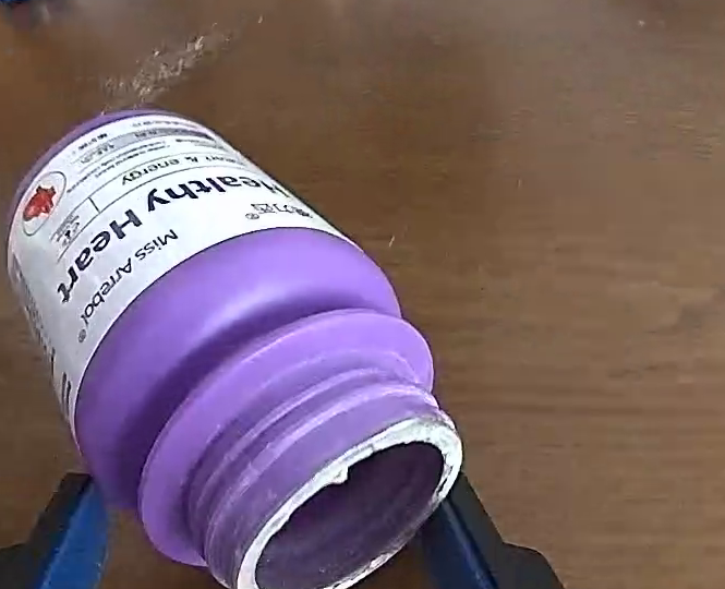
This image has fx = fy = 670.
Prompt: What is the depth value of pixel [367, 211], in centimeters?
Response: Pixel [367, 211] has a depth from the camera of 18.8 cm.

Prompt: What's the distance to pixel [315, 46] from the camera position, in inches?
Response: Measured from the camera, pixel [315, 46] is 10.0 in away.

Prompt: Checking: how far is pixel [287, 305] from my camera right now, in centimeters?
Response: Looking through the camera, pixel [287, 305] is about 9.1 cm away.

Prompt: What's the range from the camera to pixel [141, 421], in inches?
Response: In this image, the depth of pixel [141, 421] is roughly 3.3 in.

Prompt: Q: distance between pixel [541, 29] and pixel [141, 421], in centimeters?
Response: Taking depth into account, pixel [541, 29] and pixel [141, 421] are 21.6 cm apart.

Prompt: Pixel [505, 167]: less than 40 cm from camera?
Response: yes

